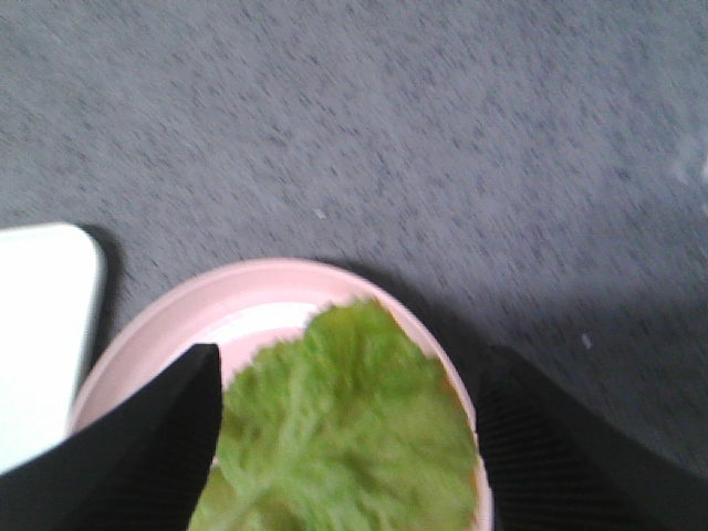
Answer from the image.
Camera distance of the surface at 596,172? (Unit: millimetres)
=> 258 millimetres
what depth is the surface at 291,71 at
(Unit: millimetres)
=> 333 millimetres
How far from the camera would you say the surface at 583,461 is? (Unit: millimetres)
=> 75 millimetres
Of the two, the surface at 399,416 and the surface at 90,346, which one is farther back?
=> the surface at 90,346
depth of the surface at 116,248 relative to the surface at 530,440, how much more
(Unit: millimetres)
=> 231 millimetres
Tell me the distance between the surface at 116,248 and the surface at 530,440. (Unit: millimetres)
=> 287 millimetres
